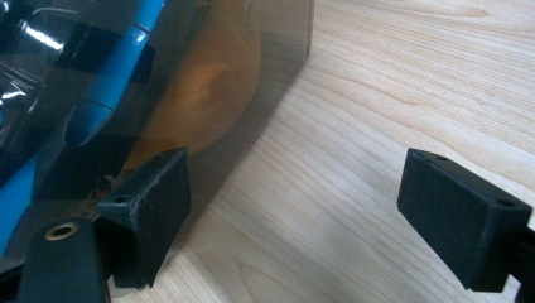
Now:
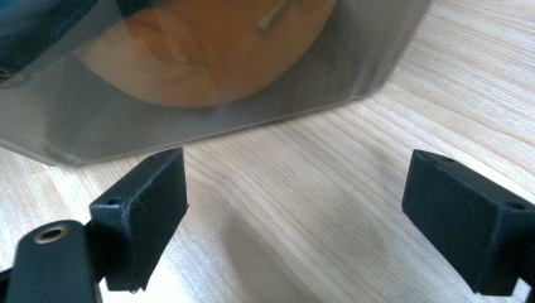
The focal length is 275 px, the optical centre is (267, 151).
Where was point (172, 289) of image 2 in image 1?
hidden
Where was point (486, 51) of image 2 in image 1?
[344, 23]
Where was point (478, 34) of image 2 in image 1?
[341, 12]
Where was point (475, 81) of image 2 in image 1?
[331, 45]
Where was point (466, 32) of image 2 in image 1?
[332, 12]
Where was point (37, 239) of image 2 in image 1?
on the gripper
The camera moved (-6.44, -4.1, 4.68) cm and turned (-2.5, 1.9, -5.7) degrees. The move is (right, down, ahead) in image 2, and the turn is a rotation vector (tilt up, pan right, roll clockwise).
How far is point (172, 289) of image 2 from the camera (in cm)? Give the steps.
In image 1: hidden, so can't triangulate
Depth ~ 11.0 cm
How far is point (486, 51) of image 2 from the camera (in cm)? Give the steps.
In image 1: (344, 23)
Lens distortion: small
Without the rotation = (344, 23) rotated by (2.5, -1.9, 5.7) degrees = (349, 17)
Disparity in x = 349 - 486 = -137 px
Pixels from centre = 349 - 267 = 82 px
Depth = (focal length * move right - pixels from centre * move ahead) / disparity = (275 * (-6.44) - 82 * 4.68) / (-137) = (-1771 - 383.76) / (-137) = -2154.76 / (-137) = 15.7 cm
